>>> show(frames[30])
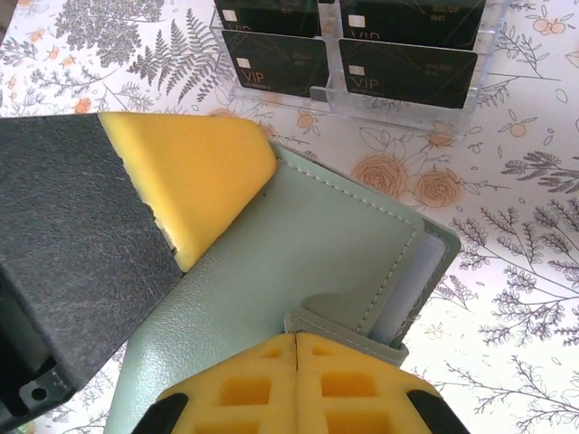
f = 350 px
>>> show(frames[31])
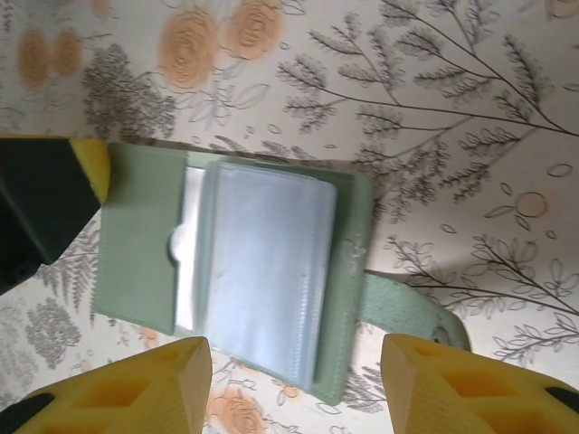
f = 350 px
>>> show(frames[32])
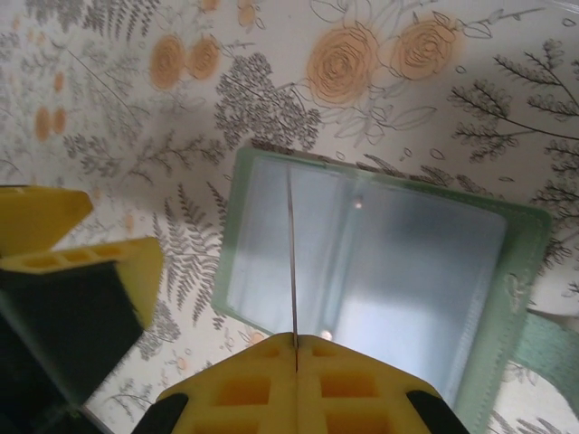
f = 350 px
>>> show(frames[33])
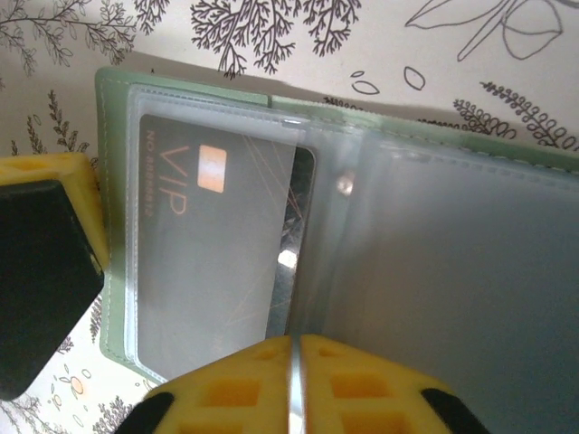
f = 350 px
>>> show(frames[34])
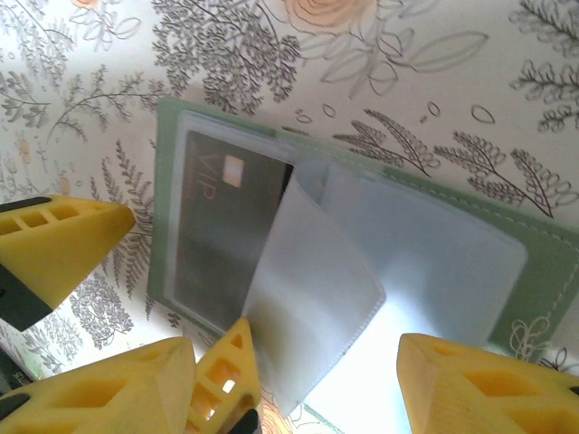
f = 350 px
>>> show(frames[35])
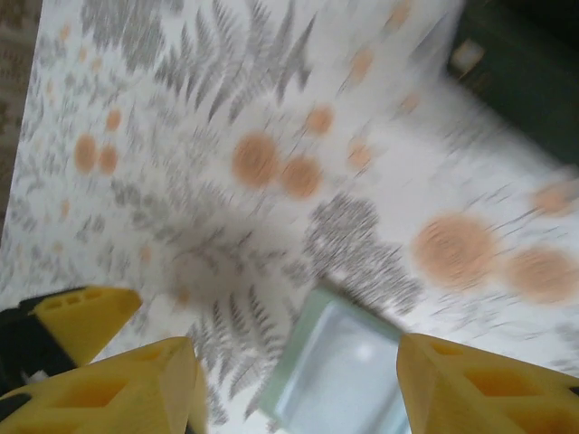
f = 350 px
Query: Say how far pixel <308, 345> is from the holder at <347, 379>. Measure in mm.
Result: 32 millimeters.
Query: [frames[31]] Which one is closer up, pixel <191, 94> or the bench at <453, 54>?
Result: The bench at <453, 54>.
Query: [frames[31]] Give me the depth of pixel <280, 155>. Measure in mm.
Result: 164 millimeters.
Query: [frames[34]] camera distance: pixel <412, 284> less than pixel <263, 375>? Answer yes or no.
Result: Yes.
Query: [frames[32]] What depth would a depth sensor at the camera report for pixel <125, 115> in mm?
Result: 293 millimeters.
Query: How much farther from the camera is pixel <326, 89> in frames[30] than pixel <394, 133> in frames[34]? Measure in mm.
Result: 157 millimeters.
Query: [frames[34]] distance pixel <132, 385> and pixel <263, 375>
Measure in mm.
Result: 92 millimeters.
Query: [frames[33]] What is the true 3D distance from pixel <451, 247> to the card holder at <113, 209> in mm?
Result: 107 millimeters.
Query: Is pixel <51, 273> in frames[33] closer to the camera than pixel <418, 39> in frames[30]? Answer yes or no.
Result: Yes.
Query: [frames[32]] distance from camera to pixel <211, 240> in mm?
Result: 239 millimeters.
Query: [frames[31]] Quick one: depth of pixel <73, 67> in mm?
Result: 229 millimeters.
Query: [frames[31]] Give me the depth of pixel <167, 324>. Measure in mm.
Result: 210 millimeters.
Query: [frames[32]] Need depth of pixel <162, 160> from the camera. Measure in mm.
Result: 266 millimeters.
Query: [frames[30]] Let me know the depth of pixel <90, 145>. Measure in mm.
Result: 65 millimeters.
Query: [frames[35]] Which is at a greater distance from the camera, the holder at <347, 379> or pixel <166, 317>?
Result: Pixel <166, 317>.
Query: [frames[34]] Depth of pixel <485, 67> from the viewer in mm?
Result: 95 millimeters.
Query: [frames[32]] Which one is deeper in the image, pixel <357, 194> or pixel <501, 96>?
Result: Pixel <357, 194>.
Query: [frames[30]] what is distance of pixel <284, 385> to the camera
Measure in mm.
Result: 66 millimeters.
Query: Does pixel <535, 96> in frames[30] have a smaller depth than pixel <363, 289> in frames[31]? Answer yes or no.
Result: No.
